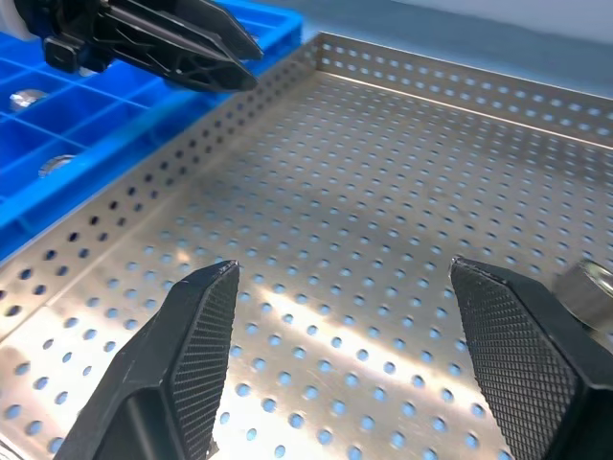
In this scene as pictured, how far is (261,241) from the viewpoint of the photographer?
266 mm

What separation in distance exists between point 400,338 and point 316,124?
0.228 m

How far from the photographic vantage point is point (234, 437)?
18.2 centimetres

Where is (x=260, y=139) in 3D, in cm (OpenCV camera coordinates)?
(-3.7, -8.1, 34.8)

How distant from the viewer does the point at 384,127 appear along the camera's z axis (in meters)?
0.371

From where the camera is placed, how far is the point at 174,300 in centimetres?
7.6

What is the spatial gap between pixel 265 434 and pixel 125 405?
0.483 feet

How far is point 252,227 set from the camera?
274 mm

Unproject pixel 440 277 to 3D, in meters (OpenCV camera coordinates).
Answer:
(0.094, 0.034, 0.252)

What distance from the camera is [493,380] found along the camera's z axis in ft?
0.264

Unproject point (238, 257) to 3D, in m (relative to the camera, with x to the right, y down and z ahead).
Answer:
(-0.042, 0.021, 0.255)

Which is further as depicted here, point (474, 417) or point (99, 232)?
point (99, 232)

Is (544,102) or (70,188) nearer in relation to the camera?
(70,188)

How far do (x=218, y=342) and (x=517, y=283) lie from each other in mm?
65

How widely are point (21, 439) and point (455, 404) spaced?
0.709 feet

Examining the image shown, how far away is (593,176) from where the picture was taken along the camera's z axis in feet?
1.093

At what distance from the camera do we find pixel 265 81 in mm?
357

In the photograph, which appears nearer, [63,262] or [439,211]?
[63,262]

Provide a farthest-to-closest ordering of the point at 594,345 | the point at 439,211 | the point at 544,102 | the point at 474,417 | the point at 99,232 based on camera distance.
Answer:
the point at 544,102 > the point at 439,211 > the point at 99,232 > the point at 474,417 > the point at 594,345

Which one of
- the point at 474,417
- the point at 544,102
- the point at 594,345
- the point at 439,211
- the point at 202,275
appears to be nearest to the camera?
the point at 594,345

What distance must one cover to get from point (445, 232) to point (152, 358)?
25.7 cm

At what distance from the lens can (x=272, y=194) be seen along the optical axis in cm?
29.9

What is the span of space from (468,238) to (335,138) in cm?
15.1
